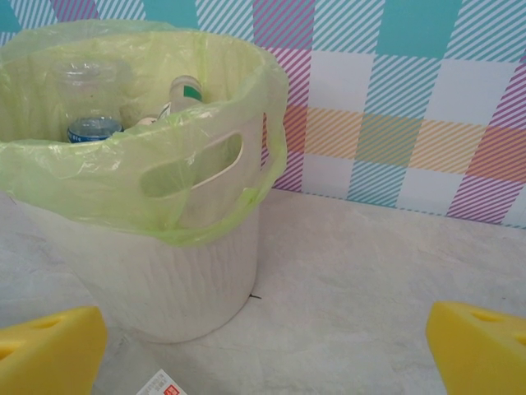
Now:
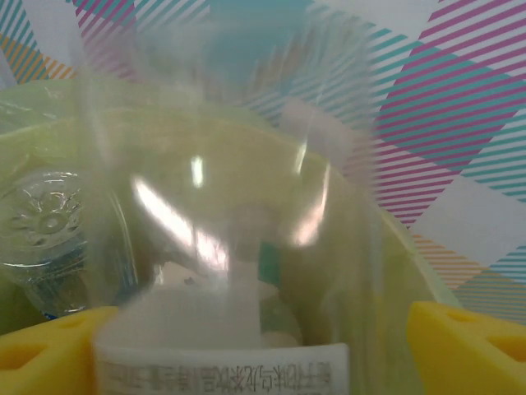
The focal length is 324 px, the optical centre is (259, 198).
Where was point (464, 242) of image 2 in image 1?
[341, 98]
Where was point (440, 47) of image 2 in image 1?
out of view
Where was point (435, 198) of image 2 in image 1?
[309, 74]
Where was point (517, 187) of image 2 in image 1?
[342, 43]
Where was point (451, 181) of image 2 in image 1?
[310, 56]
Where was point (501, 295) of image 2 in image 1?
[383, 131]
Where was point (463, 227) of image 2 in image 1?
[334, 87]
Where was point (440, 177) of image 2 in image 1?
[304, 56]
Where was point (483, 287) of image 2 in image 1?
[371, 130]
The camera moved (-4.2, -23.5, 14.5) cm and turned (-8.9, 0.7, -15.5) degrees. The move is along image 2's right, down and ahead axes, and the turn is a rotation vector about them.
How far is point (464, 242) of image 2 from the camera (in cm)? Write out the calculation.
Same point in image 1: (341, 98)
Lens distortion: small
With the camera's turn undone = (341, 98) rotated by (8.9, -0.7, 15.5) degrees = (373, 68)
Parallax in y = 68 − 242 = -174 px
Pixels from centre = 68 − 198 = -130 px
Depth = (focal length × move down − pixels from centre × move ahead) ÷ parallax = (324 × (-23.5) − (-130) × 14.5) ÷ (-174) = (-7614 − (-1885)) ÷ (-174) = -5729 ÷ (-174) = 32.9 cm
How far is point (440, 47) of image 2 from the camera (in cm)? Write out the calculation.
Same point in image 1: out of view, so can't triangulate
Depth ≈ 22.9 cm
